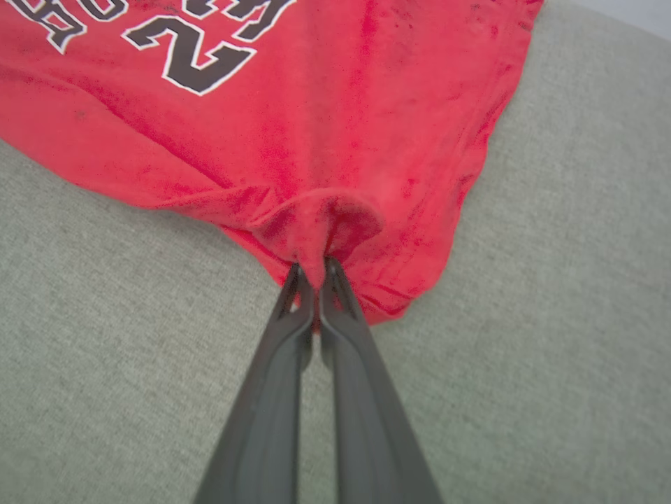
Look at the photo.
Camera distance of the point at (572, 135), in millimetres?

around 200 mm

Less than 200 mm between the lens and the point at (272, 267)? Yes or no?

yes

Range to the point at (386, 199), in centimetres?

around 16.0 cm

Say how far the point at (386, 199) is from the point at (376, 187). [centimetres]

around 0.8 cm

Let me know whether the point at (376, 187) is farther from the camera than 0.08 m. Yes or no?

yes

